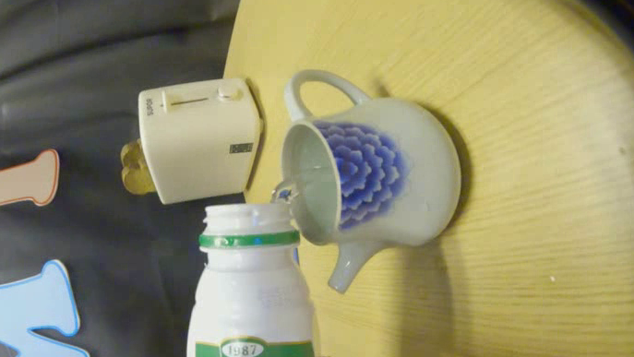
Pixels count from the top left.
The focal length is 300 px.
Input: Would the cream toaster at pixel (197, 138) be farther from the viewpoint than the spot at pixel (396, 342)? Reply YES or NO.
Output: YES
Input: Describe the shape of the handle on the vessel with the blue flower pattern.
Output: The handle is a curved loop.
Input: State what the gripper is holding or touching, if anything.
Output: No gripper fingers are visible, but a white bottle with green bands is held at the bottom of the view, pouring clear liquid.
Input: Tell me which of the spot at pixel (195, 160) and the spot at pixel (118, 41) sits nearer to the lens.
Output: spot at pixel (195, 160)
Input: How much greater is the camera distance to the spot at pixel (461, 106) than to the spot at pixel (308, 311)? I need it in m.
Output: 0.031
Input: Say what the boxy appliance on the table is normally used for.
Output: Toasting bread
